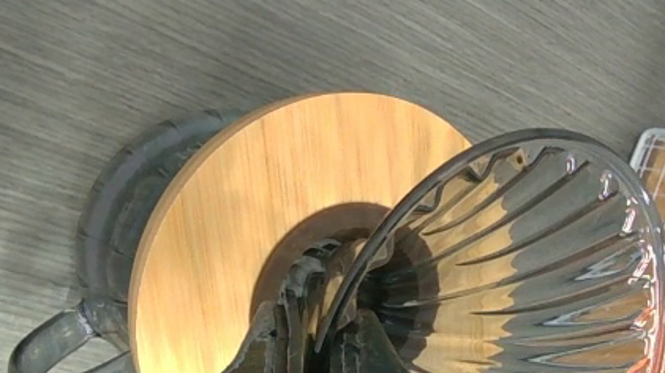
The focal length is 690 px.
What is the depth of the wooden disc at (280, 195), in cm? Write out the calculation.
Actual size ≈ 8.7 cm
Endpoints: (128, 336), (387, 97)
Apparent size = √((387 - 128)² + (336 - 97)²) = 352 px
Depth = focal length × actual size / apparent size = 690 × 8.7 / 352 = 17.1 cm
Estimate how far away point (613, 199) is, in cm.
16.0
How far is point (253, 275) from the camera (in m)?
0.167
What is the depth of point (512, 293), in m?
0.170
